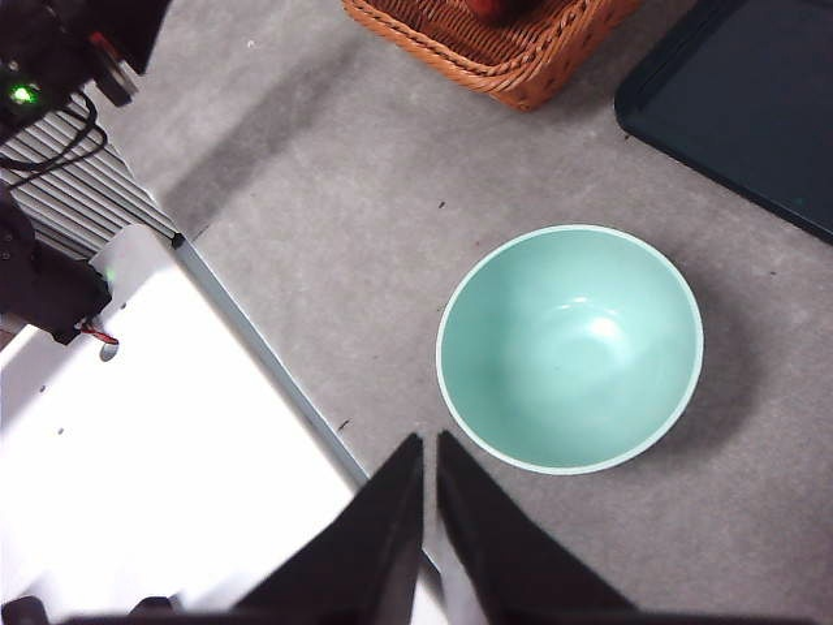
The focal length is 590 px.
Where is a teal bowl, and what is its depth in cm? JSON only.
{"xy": [569, 347], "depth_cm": 32.5}
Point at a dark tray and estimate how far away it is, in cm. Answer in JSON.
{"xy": [742, 106], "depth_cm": 33.5}
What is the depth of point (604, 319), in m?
0.320
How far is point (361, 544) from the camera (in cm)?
7.9
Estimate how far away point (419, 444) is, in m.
0.114
